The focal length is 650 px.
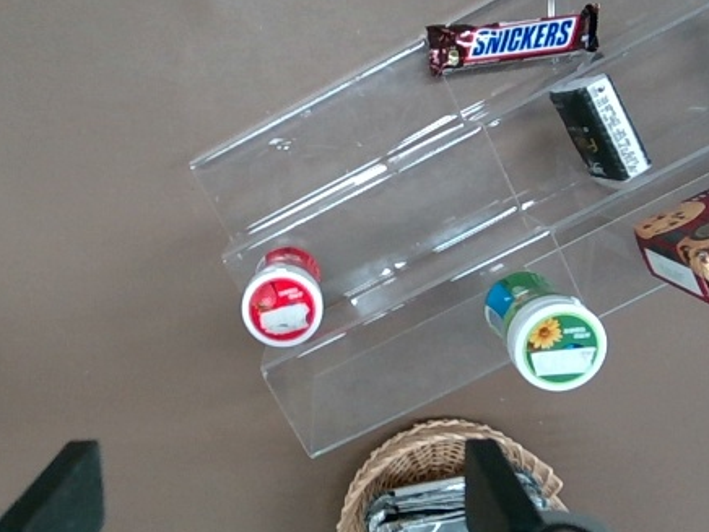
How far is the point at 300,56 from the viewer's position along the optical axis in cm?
54.0

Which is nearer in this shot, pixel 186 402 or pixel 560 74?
pixel 560 74

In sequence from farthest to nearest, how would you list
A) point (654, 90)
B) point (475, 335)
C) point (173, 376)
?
point (173, 376) → point (654, 90) → point (475, 335)

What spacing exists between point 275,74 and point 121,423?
0.355 metres

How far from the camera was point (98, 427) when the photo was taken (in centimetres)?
62.2

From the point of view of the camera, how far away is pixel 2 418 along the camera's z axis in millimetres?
611

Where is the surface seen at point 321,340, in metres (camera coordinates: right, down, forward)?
(-0.027, 0.059, 0.517)

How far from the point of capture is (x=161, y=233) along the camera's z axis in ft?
1.877

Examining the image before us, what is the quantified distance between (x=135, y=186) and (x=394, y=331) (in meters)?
0.259

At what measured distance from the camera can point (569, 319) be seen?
35.7cm

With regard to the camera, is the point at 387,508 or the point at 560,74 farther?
the point at 387,508

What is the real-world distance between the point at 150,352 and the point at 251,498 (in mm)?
173

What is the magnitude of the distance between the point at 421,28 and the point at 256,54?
0.143 metres

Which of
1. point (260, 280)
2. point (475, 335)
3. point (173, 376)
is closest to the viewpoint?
point (260, 280)

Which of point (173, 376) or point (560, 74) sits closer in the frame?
point (560, 74)

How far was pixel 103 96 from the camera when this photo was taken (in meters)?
0.542

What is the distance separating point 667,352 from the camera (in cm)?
61.5

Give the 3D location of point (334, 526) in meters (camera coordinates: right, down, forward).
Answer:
(-0.020, 0.251, 0.643)

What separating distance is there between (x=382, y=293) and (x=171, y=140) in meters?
0.230

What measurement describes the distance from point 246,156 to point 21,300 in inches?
9.64

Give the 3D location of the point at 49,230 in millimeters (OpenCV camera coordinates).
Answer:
(-272, -32, 568)

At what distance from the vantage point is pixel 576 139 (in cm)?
48.7

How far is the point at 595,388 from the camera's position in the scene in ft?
2.042
